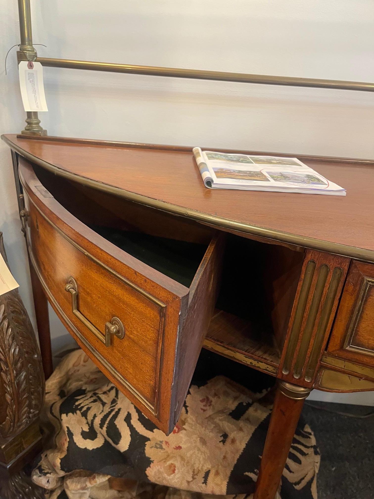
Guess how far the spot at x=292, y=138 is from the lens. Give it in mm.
1217 mm
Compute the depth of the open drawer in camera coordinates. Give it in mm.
574 mm
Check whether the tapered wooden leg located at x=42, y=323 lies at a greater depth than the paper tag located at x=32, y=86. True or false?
True
